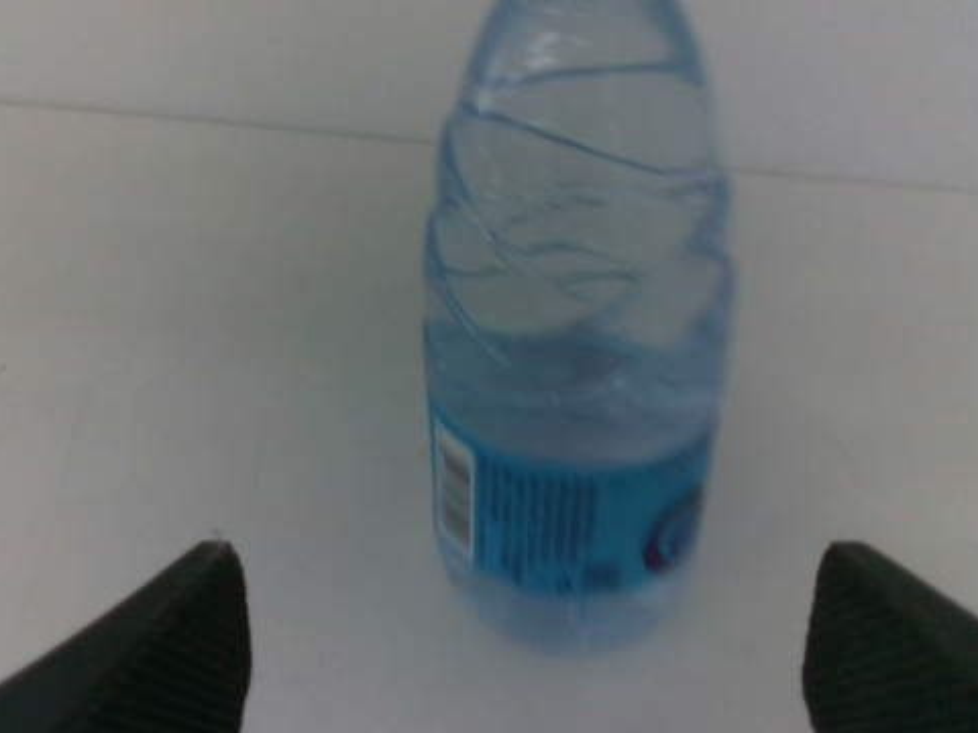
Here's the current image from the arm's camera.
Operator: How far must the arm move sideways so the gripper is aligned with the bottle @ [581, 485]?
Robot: Right 1.5 centimeters
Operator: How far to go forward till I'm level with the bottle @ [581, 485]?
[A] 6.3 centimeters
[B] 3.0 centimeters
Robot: A
